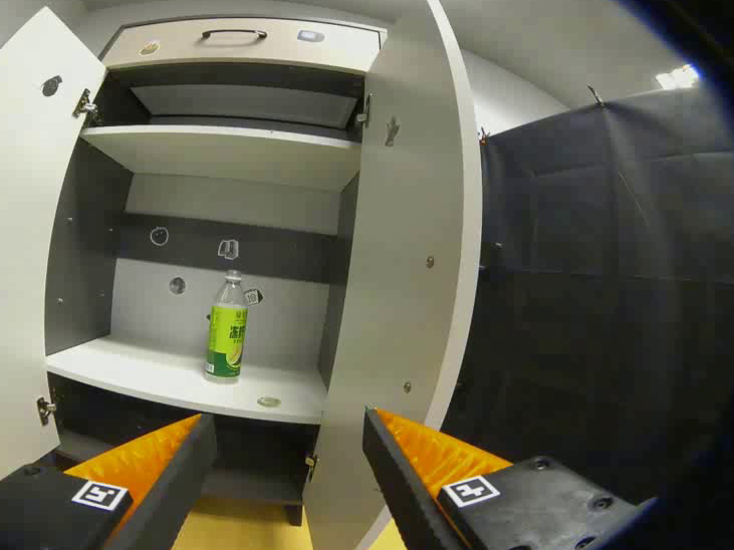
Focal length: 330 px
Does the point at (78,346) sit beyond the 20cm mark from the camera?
yep
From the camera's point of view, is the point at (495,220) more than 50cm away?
yep
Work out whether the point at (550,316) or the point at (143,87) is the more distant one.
the point at (550,316)
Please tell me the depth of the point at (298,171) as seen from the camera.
57.1cm
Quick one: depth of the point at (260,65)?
40.9cm
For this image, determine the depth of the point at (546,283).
90.9cm
